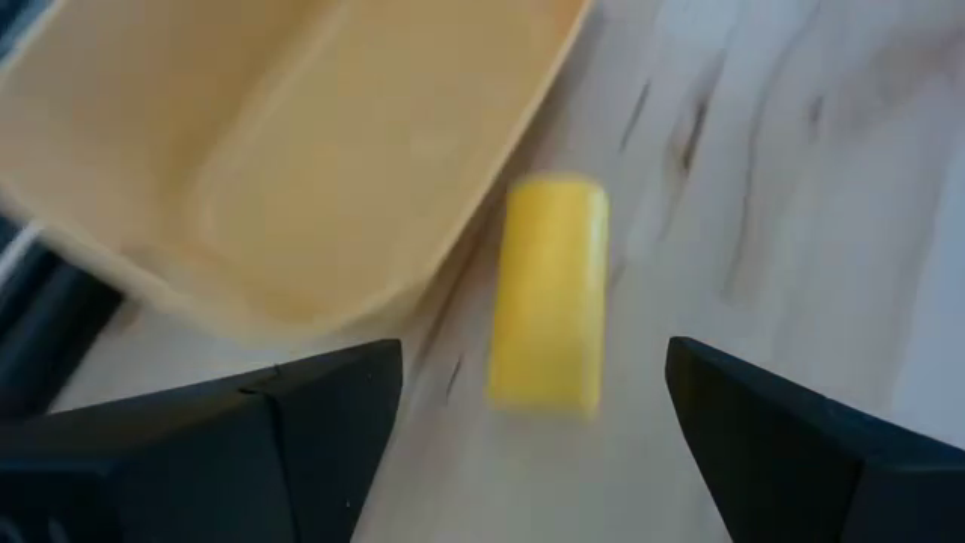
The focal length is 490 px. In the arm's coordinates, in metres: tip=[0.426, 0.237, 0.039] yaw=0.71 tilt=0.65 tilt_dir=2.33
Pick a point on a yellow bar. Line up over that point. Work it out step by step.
Yellow bar: at (551, 291)
Where the gripper would land: (531, 365)
Error right in the image ≈ 0.005 m
Error up in the image ≈ 0.017 m
Image right, in the arm's axes = (cos(yaw), sin(yaw)) = (cos(0.71), sin(0.71)) = (0.758, 0.652)
Image up, in the arm's axes = (-sin(yaw), cos(yaw)) = (-0.652, 0.758)
Move = error right × image right + error up × image up = 0.005 × (0.758, 0.652) + 0.017 × (-0.652, 0.758) = (-0.007, 0.016) m
New position = tip + move = (0.426, 0.237) + (-0.007, 0.016) = (0.419, 0.253) m
Length of the move = √((-0.007)² + 0.016²) = 0.017 m
Lined up before the move (within 0.02 m)? 0.017 < 0.02, so yes
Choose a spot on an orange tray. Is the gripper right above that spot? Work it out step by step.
Orange tray: at (288, 168)
Where the gripper would land: (531, 365)
Error right in the image ≈ -0.077 m
Error up in the image ≈ 0.067 m
Image right, in the arm's axes = (cos(yaw), sin(yaw)) = (cos(0.71), sin(0.71)) = (0.758, 0.652)
Image up, in the arm's axes = (-sin(yaw), cos(yaw)) = (-0.652, 0.758)
Move = error right × image right + error up × image up = -0.077 × (0.758, 0.652) + 0.067 × (-0.652, 0.758) = (-0.102, 0.001) m
New position = tip + move = (0.426, 0.237) + (-0.102, 0.001) = (0.324, 0.238) m
Length of the move = √((-0.102)² + 0.001²) = 0.102 m
Lined up (within 0.02 m)? 0.102 ≥ 0.02, so no
